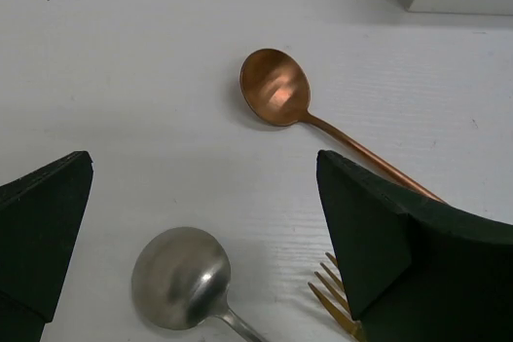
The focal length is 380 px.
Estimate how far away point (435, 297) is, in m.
0.070
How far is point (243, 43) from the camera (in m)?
0.274
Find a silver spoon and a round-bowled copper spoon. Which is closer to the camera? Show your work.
Silver spoon: at (181, 272), depth ≈ 18.7 cm
Round-bowled copper spoon: at (274, 83), depth ≈ 23.7 cm
Depths: 18.7 < 23.7
Closer to the camera: silver spoon
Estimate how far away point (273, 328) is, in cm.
18.0
